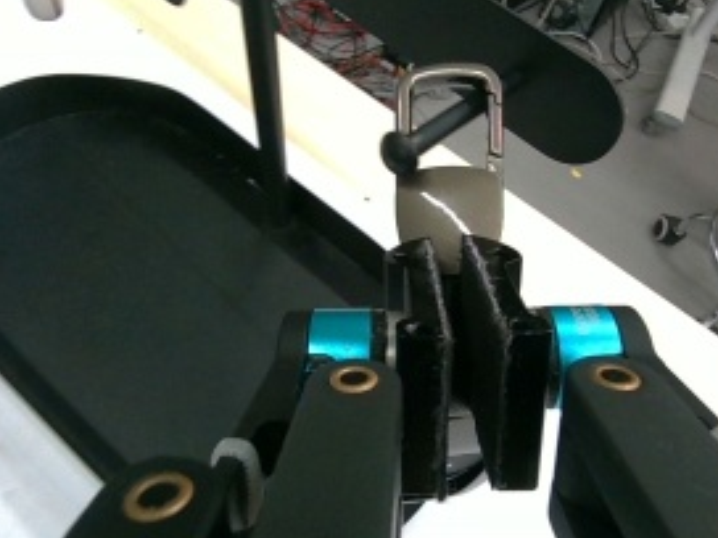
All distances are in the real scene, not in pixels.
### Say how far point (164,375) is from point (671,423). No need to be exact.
9 in

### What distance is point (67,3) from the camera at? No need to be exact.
15 in

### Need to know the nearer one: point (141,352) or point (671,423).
point (671,423)

